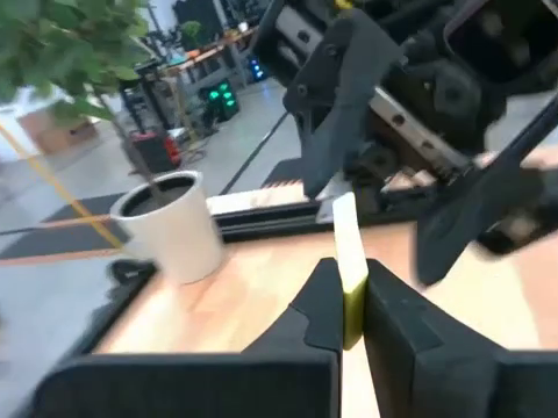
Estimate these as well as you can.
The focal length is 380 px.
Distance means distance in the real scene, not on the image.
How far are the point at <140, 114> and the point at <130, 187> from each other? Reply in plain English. The distance separating the point at <140, 114> and the point at <130, 187> is roughly 99.4 cm.
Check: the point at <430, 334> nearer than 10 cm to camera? yes
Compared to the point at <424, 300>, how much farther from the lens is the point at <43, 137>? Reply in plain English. Relative to the point at <424, 300>, the point at <43, 137> is further back by 586.8 cm.
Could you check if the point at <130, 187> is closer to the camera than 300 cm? no
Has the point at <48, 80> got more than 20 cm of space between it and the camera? yes
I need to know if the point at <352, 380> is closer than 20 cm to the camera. no
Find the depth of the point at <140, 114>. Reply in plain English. Looking through the camera, the point at <140, 114> is about 471.5 cm away.
